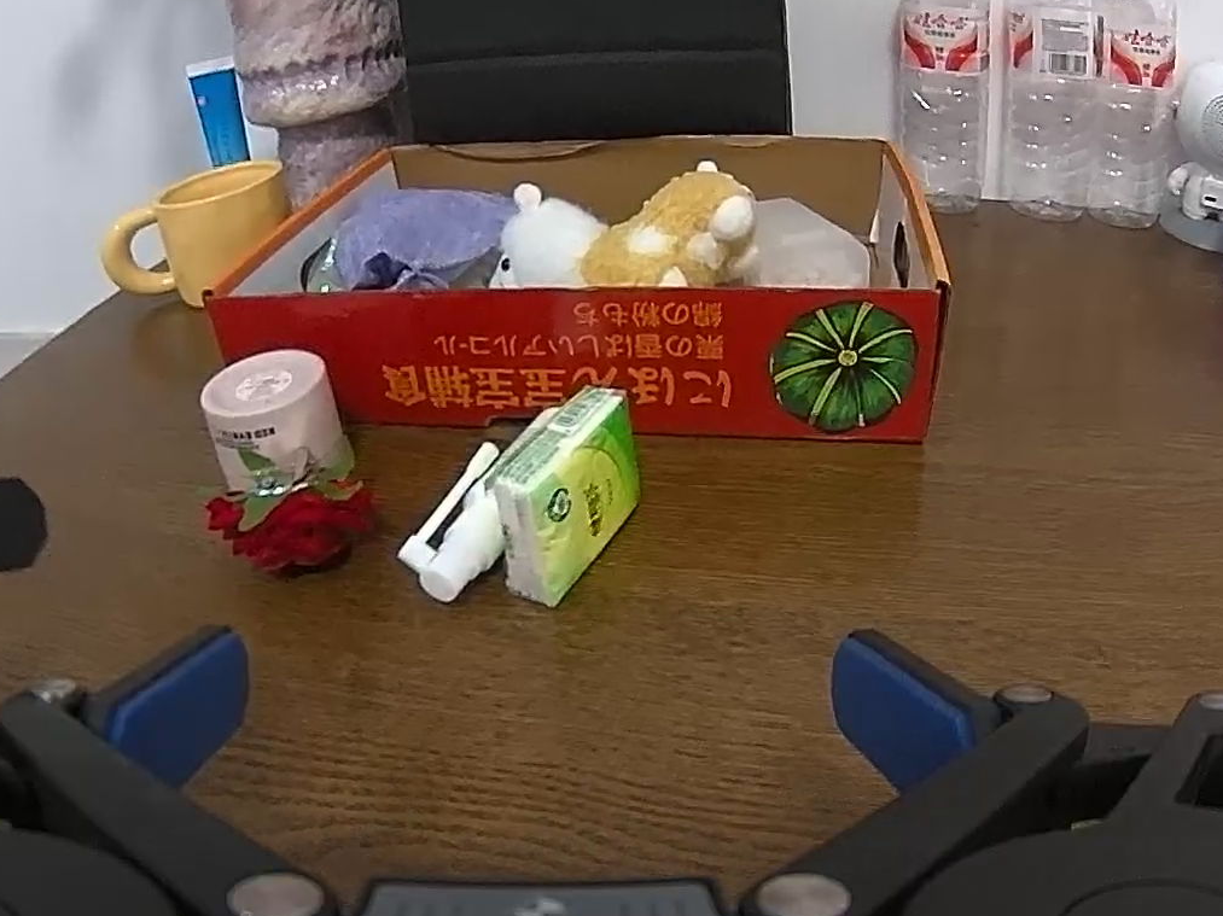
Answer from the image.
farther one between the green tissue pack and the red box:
the red box
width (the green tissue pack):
3 in
